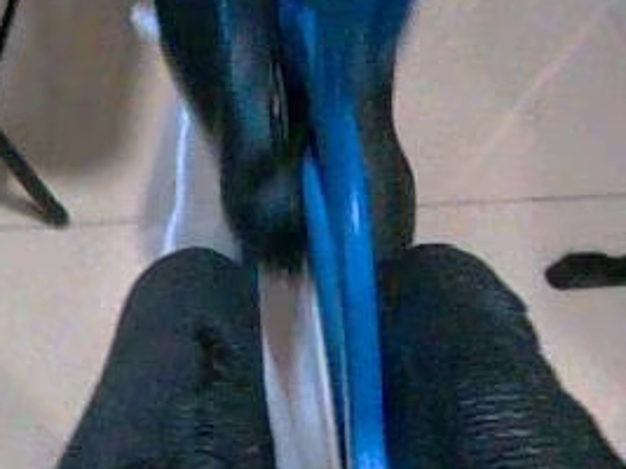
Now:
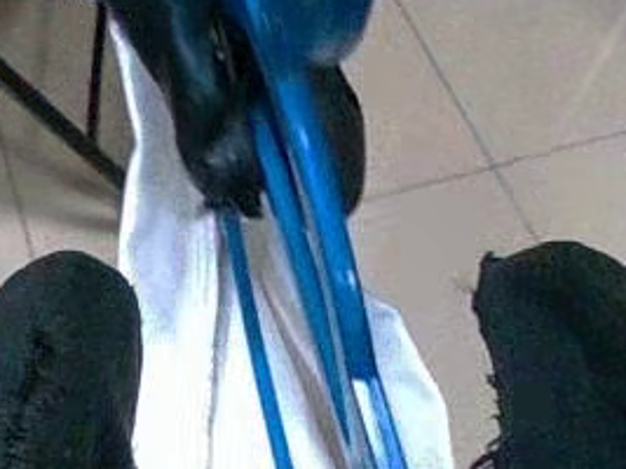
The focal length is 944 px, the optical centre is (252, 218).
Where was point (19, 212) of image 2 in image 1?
out of view
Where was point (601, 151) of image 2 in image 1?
[470, 215]
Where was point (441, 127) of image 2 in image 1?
hidden
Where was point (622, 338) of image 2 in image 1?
on the gripper
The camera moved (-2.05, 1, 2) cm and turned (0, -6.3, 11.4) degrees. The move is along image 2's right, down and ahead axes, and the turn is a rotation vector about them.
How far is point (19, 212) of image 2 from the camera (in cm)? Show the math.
In image 1: out of view, so can't triangulate
Estimated depth ≈ 105.2 cm
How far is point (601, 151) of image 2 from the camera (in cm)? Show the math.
In image 1: (470, 215)
Lens distortion: small
With the camera's turn undone = (470, 215) rotated by (0, 6.3, -11.4) degrees = (577, 160)
Disparity in x = 577 - 601 = -24 px
Pixels from centre = 577 - 252 = 325 px
Depth = (focal length * move right - pixels from centre * move ahead) / disparity = (944 * (-2.05) - 325 * 2) / (-24) = (-1935.2 - 650) / (-24) = -2585.2 / (-24) = 107.7 cm
